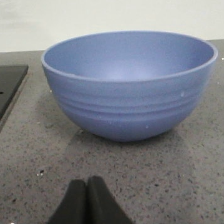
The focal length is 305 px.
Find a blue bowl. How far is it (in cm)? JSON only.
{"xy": [129, 83], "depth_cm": 20.2}
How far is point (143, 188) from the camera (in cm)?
21.9
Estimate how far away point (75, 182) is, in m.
0.109
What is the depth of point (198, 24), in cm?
57.1
